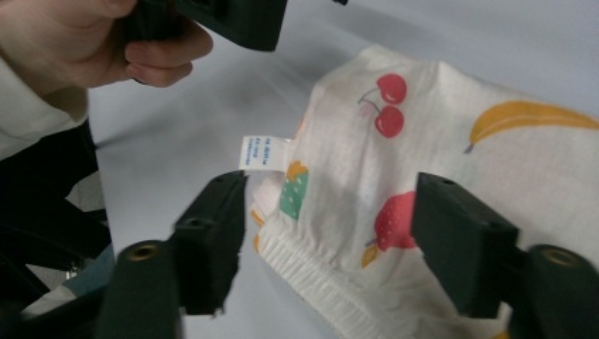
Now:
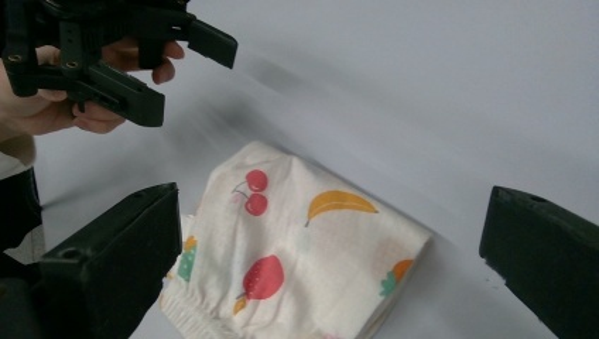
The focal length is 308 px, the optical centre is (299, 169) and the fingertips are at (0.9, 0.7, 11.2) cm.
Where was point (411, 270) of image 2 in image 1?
out of view
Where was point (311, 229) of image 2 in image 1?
[478, 155]
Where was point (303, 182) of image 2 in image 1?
[458, 94]
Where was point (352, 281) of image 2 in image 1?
[565, 230]
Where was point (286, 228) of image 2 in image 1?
[430, 156]
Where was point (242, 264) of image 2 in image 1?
[373, 201]
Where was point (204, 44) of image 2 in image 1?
out of view
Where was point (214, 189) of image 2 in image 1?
[327, 101]
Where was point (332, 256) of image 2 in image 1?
[521, 192]
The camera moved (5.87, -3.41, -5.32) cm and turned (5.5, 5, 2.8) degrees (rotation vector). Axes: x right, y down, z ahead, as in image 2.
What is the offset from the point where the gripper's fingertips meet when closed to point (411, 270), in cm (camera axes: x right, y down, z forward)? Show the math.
In image 1: out of view, so can't triangulate
Estimated depth ~ 17.5 cm
Right of the camera = (x - centre x) * depth / focal length = (411 - 299) * 17.5 / 308 = 6.4 cm
Down from the camera = (y - centre y) * depth / focal length = (270 - 169) * 17.5 / 308 = 5.7 cm
Offset = (right, down, depth) - fingertips = (6.4, 5.7, 17.5) - (0.9, 0.7, 11.2) = (5.5, 5.0, 6.3) cm
Between the fingers? no
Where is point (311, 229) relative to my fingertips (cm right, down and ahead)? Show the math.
In image 1: (478, 155)
Lens distortion: small
Without the rotation = (478, 155) rotated by (-5.5, -5, -2.8) degrees = (443, 177)
Parallax in x = 443 - 311 = 132 px
Pixels from centre = 443 - 299 = 144 px
Depth = (focal length * move right - pixels from centre * move ahead) / parallax = (308 * 5.87 - 144 * (-5.32)) / 132 = (1807.96 - (-766.08)) / 132 = 2574.04 / 132 = 19.5 cm
Right of the camera = (x - centre x) * depth / focal length = (311 - 299) * 19.5 / 308 = 0.8 cm
Down from the camera = (y - centre y) * depth / focal length = (229 - 169) * 19.5 / 308 = 3.8 cm
Offset = (right, down, depth) - fingertips = (0.8, 3.8, 19.5) - (0.9, 0.7, 11.2) = (-0.1, 3.1, 8.3) cm
Between the fingers? no
